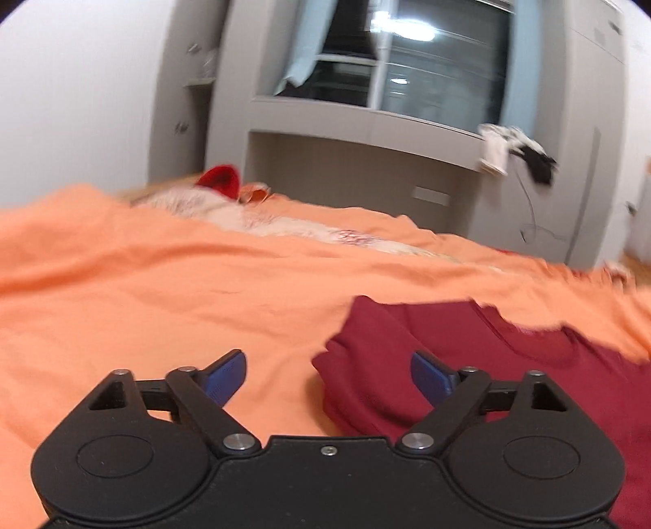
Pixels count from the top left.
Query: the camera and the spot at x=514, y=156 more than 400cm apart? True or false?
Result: false
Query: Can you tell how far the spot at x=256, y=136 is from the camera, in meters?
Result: 1.742
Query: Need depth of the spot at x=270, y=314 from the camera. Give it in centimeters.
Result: 31.1
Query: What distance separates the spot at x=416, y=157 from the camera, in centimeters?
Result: 203.1
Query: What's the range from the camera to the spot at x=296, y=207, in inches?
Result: 42.8
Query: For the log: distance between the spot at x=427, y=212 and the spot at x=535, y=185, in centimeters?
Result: 87.0
